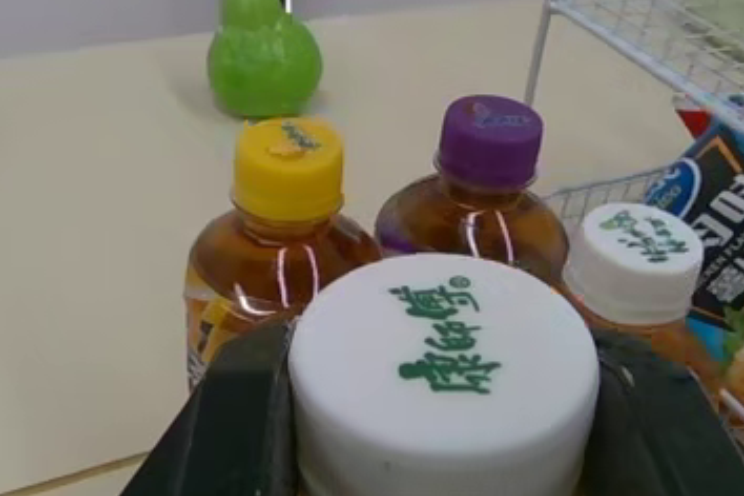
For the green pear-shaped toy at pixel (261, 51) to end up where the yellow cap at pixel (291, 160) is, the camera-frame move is 1.6 in to the right, 4.1 in down and 11.8 in back.
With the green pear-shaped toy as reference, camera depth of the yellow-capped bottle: closer.
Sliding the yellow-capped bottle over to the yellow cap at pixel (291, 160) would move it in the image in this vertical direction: up.
